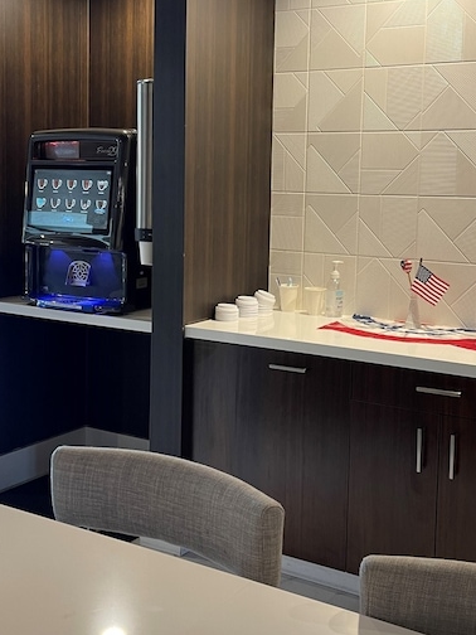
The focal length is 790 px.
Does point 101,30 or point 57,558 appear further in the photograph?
point 101,30

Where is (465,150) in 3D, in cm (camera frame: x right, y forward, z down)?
(85, 286, -62)

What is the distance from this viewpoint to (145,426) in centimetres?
397

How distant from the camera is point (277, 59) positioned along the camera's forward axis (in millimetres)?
3229

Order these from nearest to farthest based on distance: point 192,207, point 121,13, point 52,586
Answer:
point 52,586
point 192,207
point 121,13

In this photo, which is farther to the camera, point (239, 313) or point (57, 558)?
point (239, 313)

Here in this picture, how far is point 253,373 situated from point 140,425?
1.36 m

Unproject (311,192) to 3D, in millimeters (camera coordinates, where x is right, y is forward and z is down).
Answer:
(304, 3224, -518)

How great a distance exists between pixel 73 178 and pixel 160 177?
52cm

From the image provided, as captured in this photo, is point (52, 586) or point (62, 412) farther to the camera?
point (62, 412)

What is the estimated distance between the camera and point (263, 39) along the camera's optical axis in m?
3.16

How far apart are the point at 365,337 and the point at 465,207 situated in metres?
0.63

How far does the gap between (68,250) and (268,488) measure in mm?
1260

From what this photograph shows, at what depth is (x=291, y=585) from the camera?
282 cm

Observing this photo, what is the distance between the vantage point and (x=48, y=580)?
1.14 metres

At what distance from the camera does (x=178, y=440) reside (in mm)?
2940

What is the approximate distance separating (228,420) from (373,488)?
22.6 inches

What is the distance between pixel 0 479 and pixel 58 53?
1964 mm

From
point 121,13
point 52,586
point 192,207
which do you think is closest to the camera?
point 52,586

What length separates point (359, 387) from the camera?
102 inches

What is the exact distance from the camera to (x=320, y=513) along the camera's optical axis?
2743mm

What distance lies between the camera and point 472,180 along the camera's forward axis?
2.86 meters

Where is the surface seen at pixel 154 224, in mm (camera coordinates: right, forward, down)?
(-306, 2905, -341)
